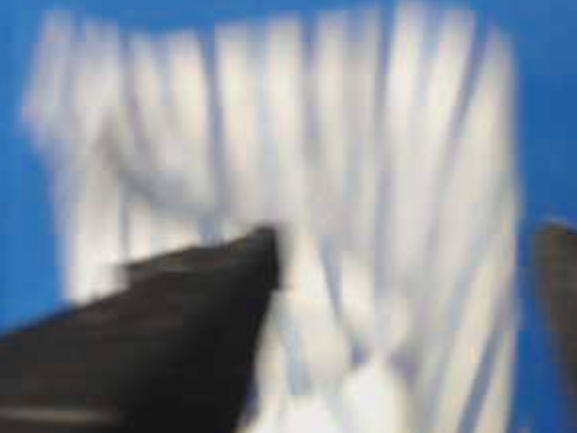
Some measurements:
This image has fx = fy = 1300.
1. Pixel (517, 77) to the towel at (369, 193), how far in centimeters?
8.3
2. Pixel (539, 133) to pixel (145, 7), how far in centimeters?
17.1
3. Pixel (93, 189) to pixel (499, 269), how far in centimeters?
16.4
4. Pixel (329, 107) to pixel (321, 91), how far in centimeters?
0.8
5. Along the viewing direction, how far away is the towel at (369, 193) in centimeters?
52.2
